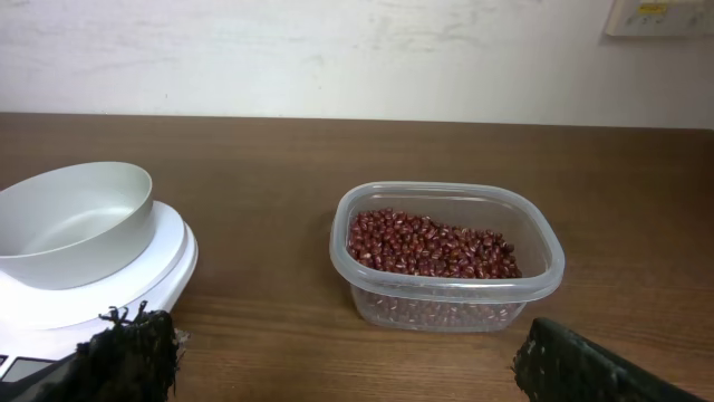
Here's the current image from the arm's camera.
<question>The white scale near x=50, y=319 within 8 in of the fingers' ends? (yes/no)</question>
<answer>No</answer>
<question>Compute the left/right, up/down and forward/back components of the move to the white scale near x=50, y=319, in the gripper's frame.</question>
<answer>Left: 8.3 in, then down: 4.2 in, then forward: 4.7 in</answer>
